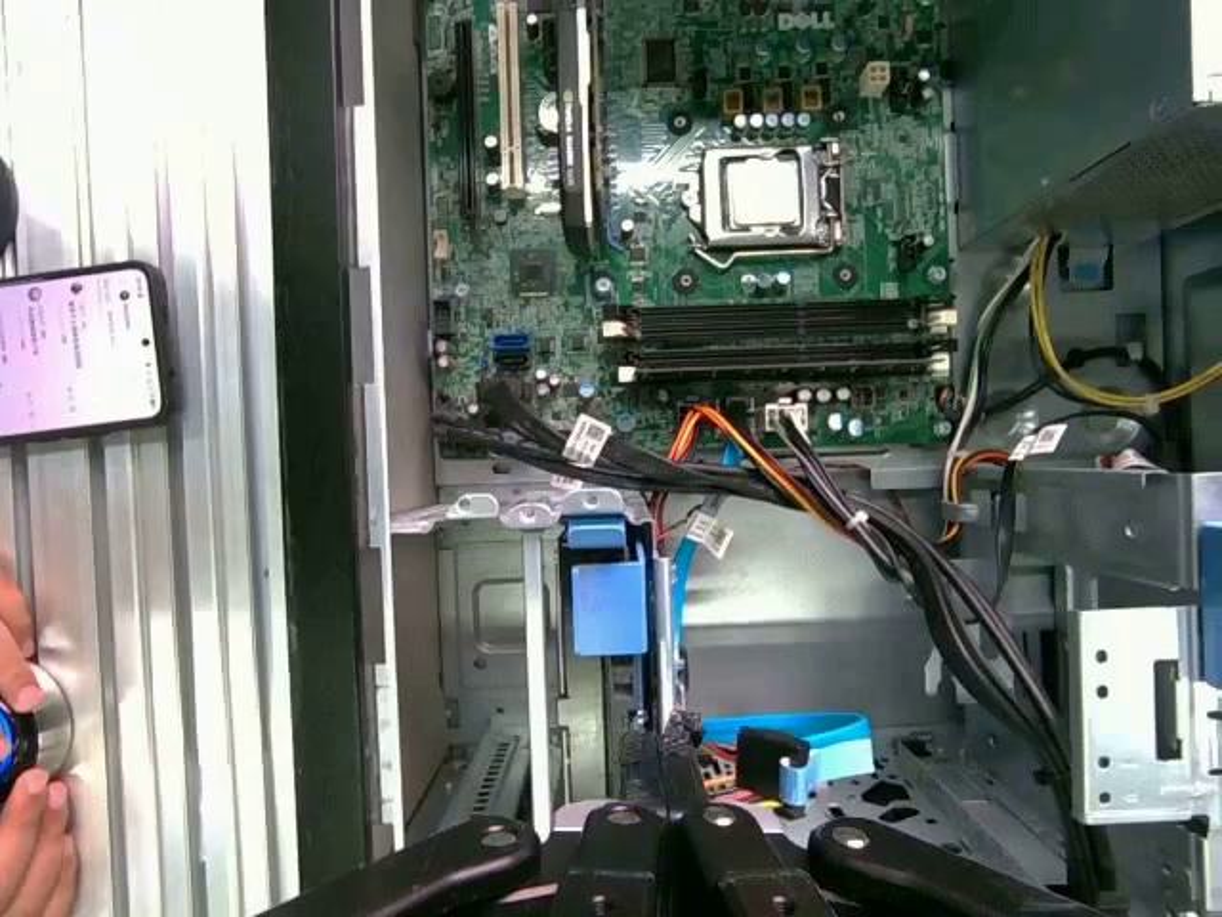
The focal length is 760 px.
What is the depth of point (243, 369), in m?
0.38
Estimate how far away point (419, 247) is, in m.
0.35
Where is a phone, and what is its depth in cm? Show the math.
Pixel: (83, 333)
Edges: (79, 270), (87, 434)
Size in the image = sqrt((87 - 79)^2 + (434 - 270)^2) = 164 px
Physical size: about 7.9 cm
Distance from the camera = focal length * physical size / size in the image = 760 * 7.9 / 164 = 36.6 cm
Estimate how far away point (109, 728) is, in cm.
38.0
